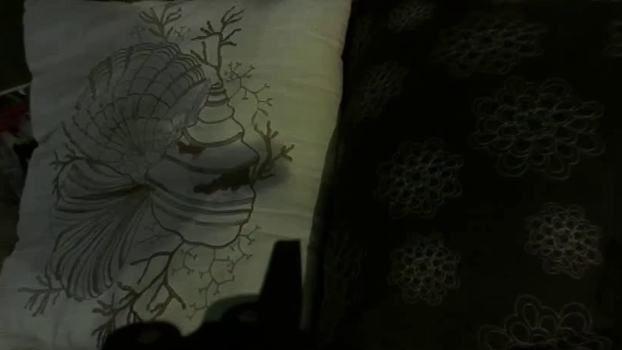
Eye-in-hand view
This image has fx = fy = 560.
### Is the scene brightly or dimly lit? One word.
Dimly

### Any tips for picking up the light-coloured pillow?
Pinch a good fold of fabric near an edge or corner and lift slowly, since it's soft and will sag.

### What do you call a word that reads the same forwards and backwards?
It's called a palindrome, like "level".

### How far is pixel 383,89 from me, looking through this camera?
51.8 centimetres

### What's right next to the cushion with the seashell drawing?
A dark fabric item with a pale looped flower pattern is next to it, on the right.

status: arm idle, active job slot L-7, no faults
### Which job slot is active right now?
Slot L-7

